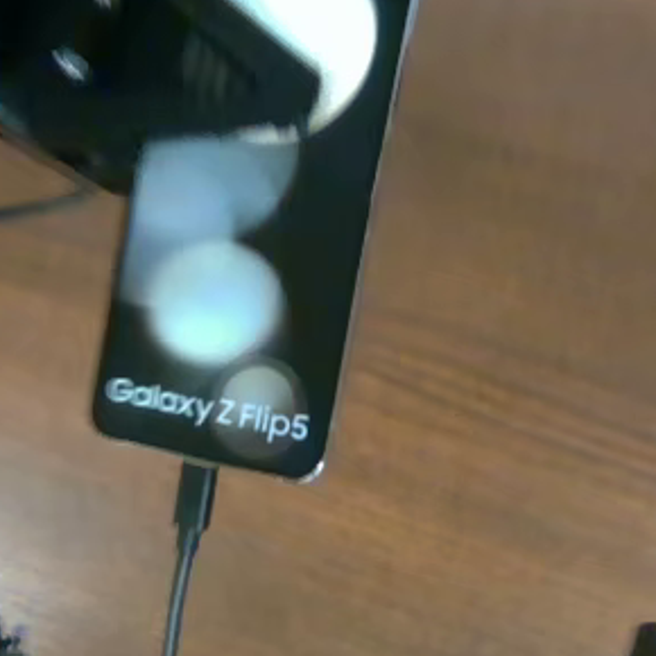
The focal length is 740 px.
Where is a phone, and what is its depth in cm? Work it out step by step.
Location: (234, 288)
Edge pixels: (135, 186), (366, 232)
Size in pixels = √((366 - 135)² + (232 - 186)²) = 236 px
Physical size ≈ 6.7 cm
Depth = focal length · physical size / size in pixels = 740 · 6.7 / 236 = 21.0 cm
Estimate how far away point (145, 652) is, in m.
0.408
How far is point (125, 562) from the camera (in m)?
0.421
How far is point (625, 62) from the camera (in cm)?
43.9
